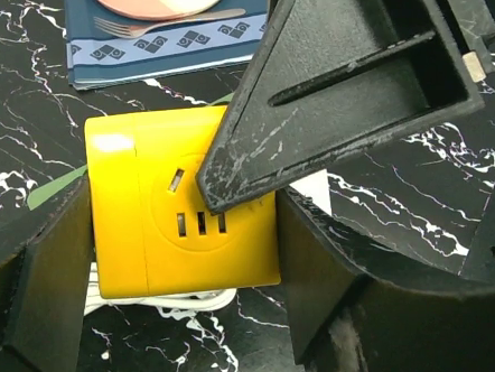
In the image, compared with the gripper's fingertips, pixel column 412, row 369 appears lower.
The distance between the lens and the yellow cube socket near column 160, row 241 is 5.2 inches.
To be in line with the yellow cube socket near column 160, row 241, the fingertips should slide 0.3 inches to the left.
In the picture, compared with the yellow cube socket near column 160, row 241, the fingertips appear higher.
